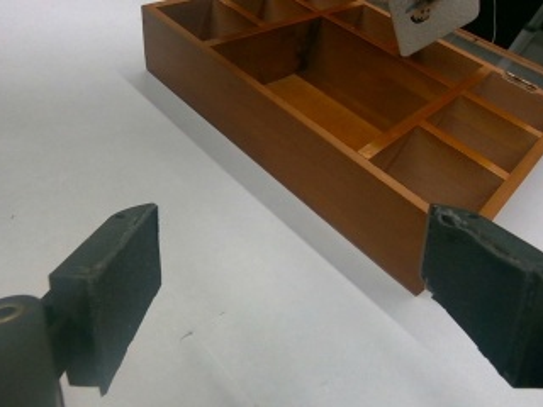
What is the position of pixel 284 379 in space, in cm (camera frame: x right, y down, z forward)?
(0.5, 7.7, 16.1)

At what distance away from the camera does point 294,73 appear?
327 mm

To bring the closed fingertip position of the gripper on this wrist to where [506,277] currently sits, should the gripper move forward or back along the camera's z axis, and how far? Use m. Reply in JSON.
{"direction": "back", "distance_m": 0.042}

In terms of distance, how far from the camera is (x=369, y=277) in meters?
0.20

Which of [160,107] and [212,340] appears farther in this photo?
[160,107]

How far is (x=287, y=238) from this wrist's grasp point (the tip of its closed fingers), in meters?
0.10

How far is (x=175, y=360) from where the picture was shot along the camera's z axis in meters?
0.16

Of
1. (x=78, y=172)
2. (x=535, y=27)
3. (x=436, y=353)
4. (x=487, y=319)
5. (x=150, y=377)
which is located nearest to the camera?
(x=487, y=319)

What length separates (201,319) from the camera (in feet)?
0.56

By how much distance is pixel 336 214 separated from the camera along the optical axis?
0.21m

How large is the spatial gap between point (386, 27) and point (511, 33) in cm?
149.0

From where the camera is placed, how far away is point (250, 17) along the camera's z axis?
27.7 centimetres

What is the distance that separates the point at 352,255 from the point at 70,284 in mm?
171

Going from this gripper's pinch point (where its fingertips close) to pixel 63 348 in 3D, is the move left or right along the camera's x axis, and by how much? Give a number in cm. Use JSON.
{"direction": "left", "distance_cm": 4.1}

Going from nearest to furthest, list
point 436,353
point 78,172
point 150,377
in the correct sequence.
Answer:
point 150,377, point 436,353, point 78,172

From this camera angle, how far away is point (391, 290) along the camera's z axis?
201 mm

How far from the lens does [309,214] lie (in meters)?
0.23

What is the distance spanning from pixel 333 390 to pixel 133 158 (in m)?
0.17

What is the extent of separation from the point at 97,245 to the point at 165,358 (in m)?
0.10

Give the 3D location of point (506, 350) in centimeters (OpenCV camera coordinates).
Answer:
(4.4, 2.8, 7.1)

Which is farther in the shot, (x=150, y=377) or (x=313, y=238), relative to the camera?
(x=313, y=238)

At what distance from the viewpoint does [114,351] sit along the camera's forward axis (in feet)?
0.23

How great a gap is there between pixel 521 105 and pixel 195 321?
0.944 feet

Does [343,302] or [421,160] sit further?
[421,160]

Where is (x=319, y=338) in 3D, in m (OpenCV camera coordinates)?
(0.023, 0.064, 0.176)

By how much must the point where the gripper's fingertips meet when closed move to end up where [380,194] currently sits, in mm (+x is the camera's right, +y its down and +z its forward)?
(50, -11, 73)

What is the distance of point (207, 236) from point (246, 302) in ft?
0.14
